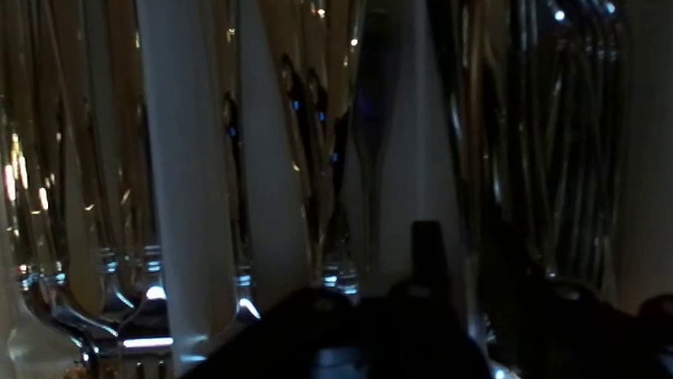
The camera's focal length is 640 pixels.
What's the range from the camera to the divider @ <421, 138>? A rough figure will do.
Roughly 20 cm.
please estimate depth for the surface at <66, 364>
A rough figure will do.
Roughly 22 cm.
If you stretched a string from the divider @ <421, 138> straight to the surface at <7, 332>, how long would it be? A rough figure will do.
Roughly 15 cm.
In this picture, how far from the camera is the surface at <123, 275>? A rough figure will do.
Roughly 22 cm.
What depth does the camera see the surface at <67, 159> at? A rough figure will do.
Roughly 21 cm.
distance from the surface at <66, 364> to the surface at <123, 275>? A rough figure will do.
Roughly 4 cm.
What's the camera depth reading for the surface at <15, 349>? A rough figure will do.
Roughly 22 cm.
